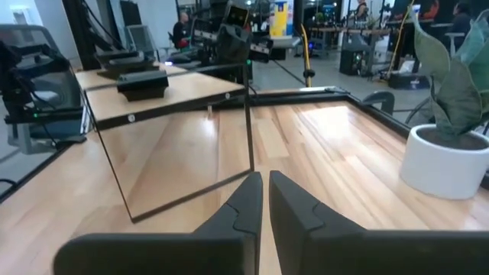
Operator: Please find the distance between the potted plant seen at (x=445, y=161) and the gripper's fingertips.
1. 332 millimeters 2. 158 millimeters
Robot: 1
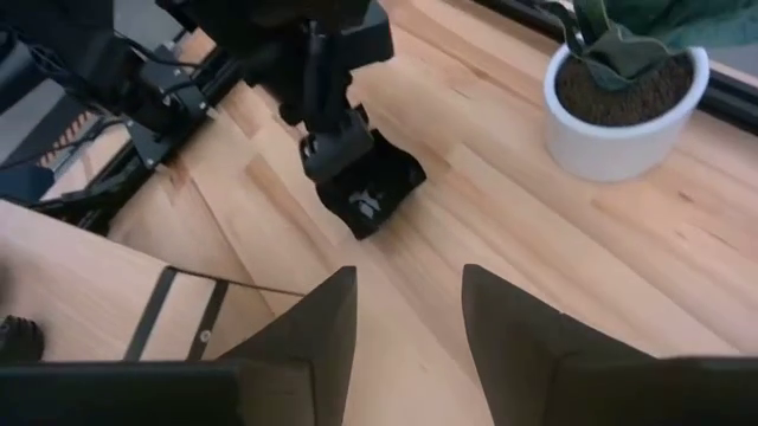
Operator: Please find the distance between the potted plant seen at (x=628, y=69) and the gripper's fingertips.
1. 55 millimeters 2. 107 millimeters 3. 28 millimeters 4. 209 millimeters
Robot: 4
